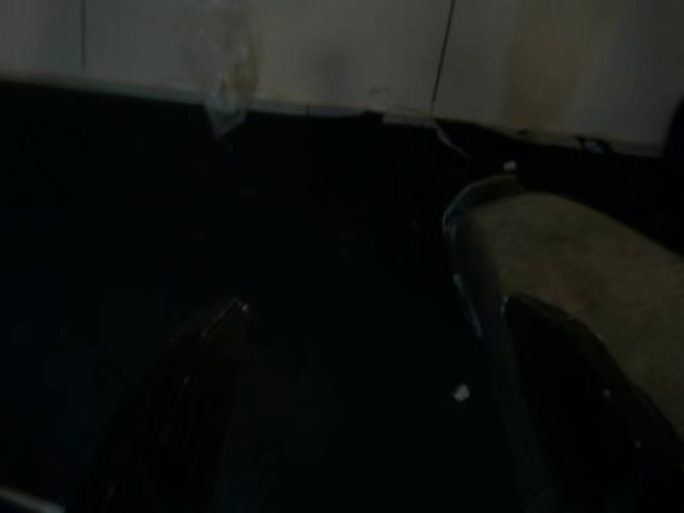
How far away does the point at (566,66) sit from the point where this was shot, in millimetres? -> 538 mm from the camera.
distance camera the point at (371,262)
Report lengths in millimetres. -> Depth: 623 mm.
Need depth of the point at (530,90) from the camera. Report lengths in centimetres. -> The camera is 55.2 cm from the point at (530,90).
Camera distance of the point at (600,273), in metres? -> Somewhere near 0.137 m.
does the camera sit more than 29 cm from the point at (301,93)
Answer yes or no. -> Yes.
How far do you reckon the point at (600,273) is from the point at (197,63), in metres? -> I get 0.612 m.
